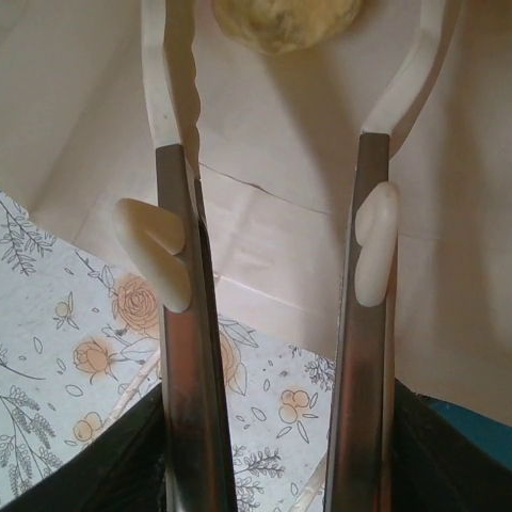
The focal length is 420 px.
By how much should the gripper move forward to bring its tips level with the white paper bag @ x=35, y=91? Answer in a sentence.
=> The gripper's remaining advance to be level with the white paper bag @ x=35, y=91 is 16.5 centimeters.
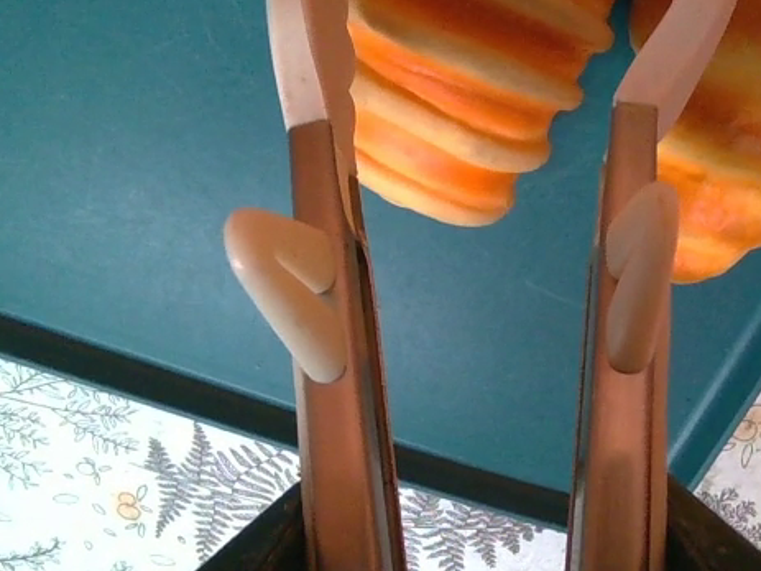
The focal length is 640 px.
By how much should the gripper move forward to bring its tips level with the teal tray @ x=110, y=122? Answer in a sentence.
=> The gripper's remaining advance to be level with the teal tray @ x=110, y=122 is 11.7 centimeters.
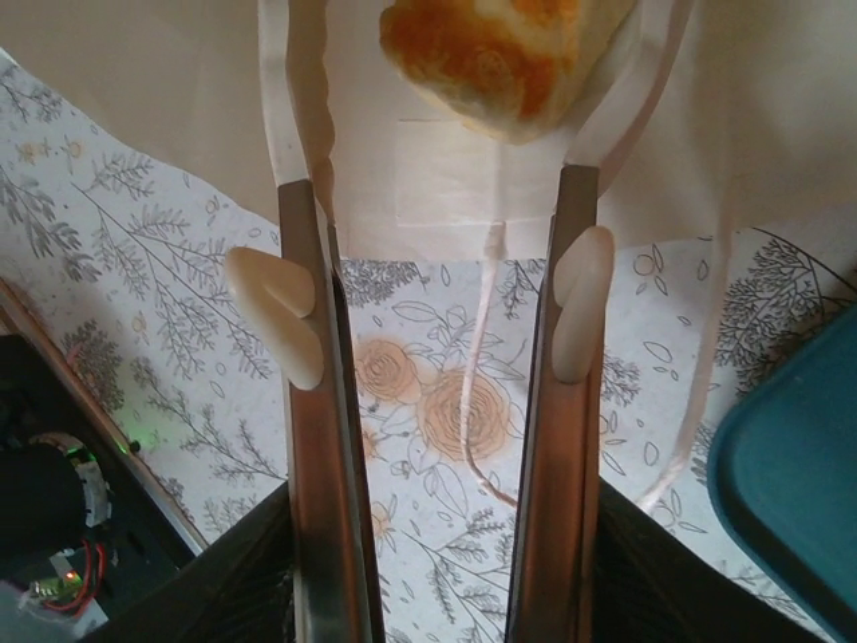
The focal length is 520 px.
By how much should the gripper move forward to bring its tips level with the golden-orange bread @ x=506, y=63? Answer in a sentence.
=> The gripper's remaining advance to be level with the golden-orange bread @ x=506, y=63 is 8.3 centimeters.
